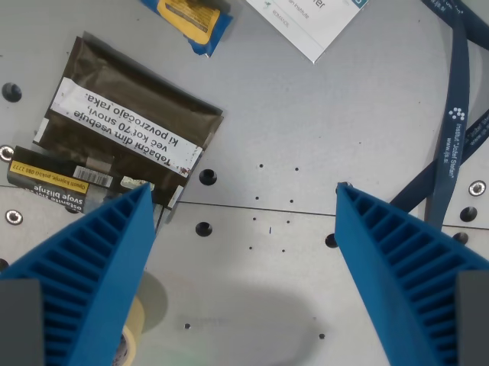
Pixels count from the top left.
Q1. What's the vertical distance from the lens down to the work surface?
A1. approximately 43.1 cm

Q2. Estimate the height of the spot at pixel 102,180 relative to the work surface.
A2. approximately 2.2 cm

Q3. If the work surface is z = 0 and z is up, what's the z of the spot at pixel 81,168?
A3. approximately 2.0 cm

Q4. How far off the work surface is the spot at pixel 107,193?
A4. approximately 2.7 cm

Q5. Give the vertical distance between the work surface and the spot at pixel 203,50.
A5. approximately 2.6 cm

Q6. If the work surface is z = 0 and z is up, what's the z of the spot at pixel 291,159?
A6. approximately 0.0 cm

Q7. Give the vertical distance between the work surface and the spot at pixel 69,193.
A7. approximately 3.1 cm

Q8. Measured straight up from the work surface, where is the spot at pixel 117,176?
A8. approximately 1.7 cm

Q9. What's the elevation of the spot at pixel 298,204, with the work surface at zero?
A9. approximately 0.0 cm

